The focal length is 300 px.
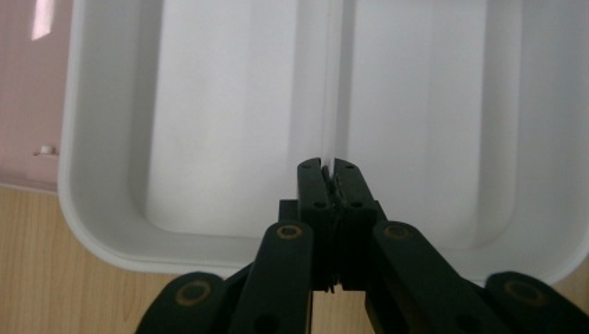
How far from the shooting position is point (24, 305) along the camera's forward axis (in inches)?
11.82

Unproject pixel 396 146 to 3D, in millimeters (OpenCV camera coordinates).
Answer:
(62, -13, 185)

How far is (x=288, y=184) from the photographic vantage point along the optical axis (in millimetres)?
185

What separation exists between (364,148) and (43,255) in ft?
1.085

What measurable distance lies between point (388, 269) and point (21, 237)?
38.2 centimetres

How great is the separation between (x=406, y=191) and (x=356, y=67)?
0.269ft

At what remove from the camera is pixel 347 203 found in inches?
3.23

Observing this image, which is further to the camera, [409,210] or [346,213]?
[409,210]

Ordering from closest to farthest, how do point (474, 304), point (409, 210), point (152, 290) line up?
point (474, 304) → point (409, 210) → point (152, 290)

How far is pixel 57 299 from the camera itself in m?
0.297

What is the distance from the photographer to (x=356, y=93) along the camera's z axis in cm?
18.5

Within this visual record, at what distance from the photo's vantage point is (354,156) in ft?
0.603

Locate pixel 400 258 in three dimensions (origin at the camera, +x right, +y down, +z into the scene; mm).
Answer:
(23, 19, 64)

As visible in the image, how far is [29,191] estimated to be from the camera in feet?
0.973

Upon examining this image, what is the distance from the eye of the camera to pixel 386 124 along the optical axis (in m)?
0.185

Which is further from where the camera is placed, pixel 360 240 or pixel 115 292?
pixel 115 292

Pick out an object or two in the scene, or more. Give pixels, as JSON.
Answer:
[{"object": "tray", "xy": [97, 235]}]

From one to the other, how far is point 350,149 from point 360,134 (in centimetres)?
1.1
